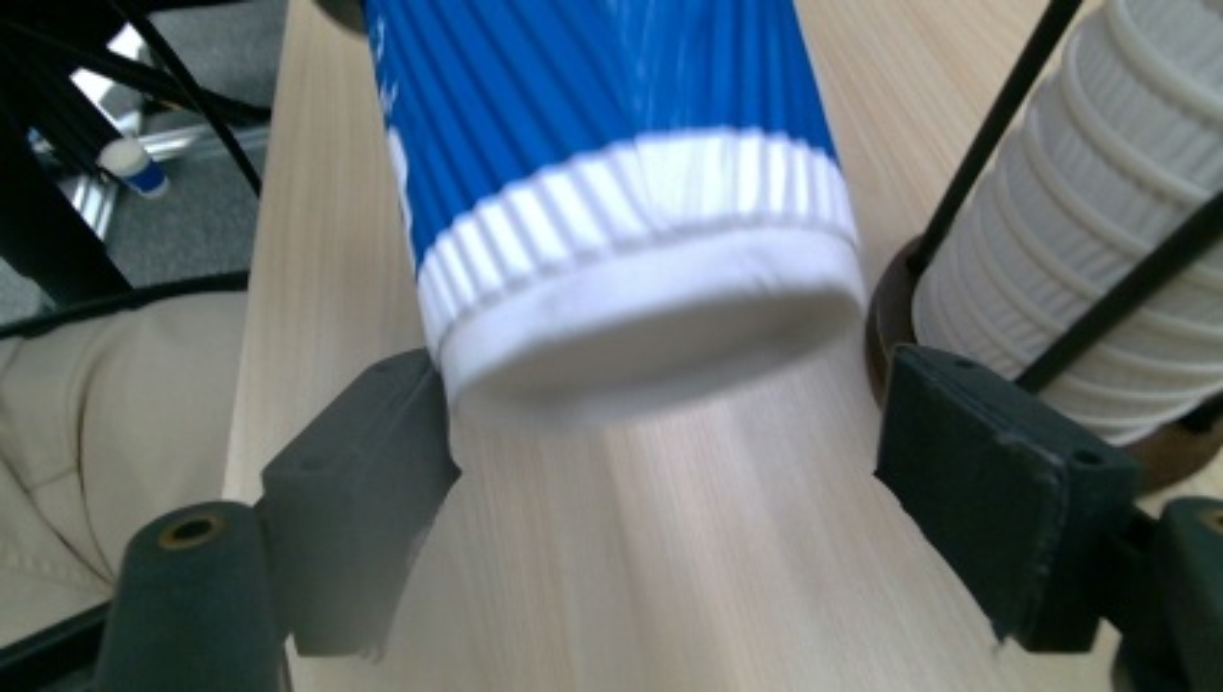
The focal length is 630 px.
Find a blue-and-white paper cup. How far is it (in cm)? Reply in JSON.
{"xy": [636, 240], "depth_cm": 6.2}
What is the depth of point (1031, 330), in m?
0.158
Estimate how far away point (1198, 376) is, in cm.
14.6
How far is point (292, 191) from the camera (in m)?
0.280
